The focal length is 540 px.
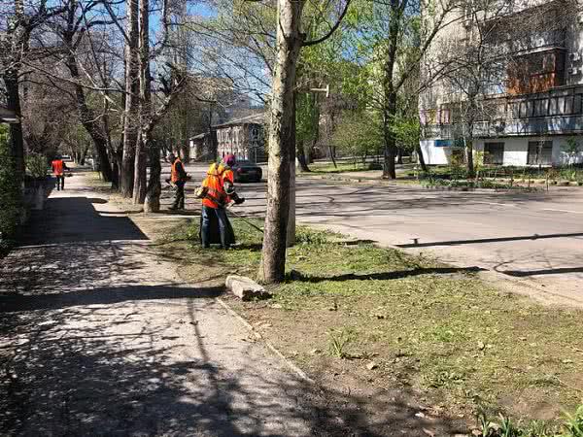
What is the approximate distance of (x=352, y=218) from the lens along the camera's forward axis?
15.0 metres

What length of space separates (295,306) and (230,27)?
1475 cm

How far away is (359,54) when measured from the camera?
1164 inches

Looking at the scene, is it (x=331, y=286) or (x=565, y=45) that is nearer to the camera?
(x=331, y=286)

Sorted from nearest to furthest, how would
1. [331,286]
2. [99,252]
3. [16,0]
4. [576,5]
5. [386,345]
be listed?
[386,345], [331,286], [99,252], [16,0], [576,5]

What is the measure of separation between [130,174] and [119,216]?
6157 millimetres

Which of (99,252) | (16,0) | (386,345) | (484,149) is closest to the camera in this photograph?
(386,345)

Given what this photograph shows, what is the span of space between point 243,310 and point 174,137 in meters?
49.1

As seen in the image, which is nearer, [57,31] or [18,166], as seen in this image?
[18,166]

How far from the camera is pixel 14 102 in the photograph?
15.9 m

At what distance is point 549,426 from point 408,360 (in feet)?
4.00

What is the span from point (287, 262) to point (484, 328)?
367cm

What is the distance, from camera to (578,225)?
39.8ft

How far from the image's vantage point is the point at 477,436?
325 centimetres

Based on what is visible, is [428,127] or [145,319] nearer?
[145,319]

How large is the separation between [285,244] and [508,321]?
273 centimetres

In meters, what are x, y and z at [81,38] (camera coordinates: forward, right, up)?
(17.84, -6.97, 5.98)

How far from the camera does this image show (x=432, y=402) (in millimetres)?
3686

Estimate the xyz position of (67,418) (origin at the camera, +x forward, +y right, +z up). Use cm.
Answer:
(348, -145, -129)

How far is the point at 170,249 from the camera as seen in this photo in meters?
9.38

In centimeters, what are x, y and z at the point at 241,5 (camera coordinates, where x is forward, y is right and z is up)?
(1159, -108, 459)

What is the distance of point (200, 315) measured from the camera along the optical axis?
566cm

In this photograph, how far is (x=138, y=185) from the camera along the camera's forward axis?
57.6 ft
